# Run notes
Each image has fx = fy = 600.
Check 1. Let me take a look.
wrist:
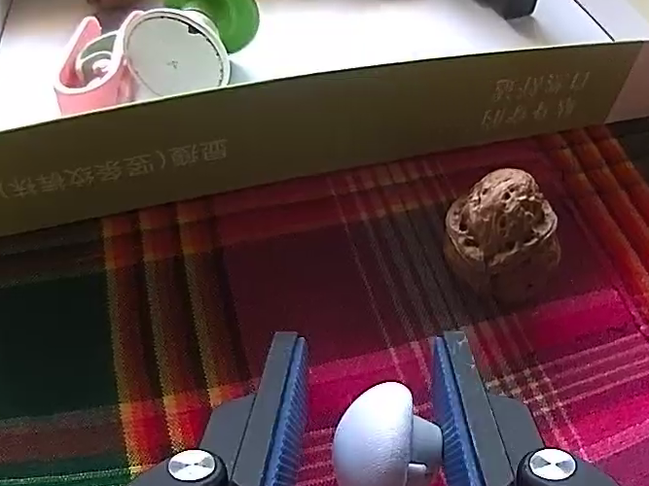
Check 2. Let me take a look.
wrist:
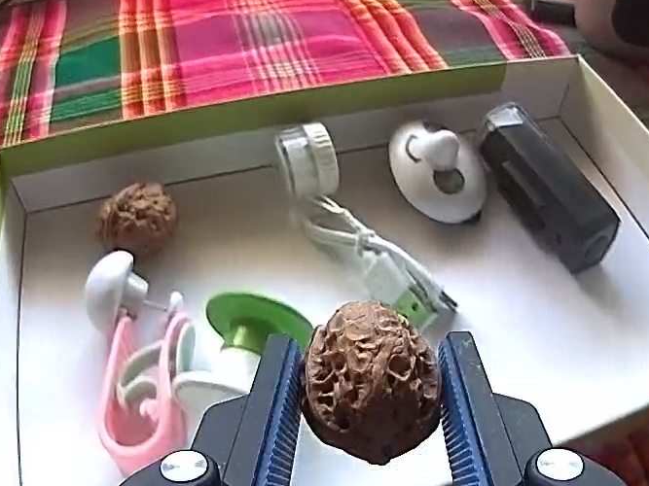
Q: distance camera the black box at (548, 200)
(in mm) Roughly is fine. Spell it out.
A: two hundred three millimetres
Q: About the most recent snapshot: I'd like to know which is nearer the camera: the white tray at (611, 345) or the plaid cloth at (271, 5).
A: the white tray
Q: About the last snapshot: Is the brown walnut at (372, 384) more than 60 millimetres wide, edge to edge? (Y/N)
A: N
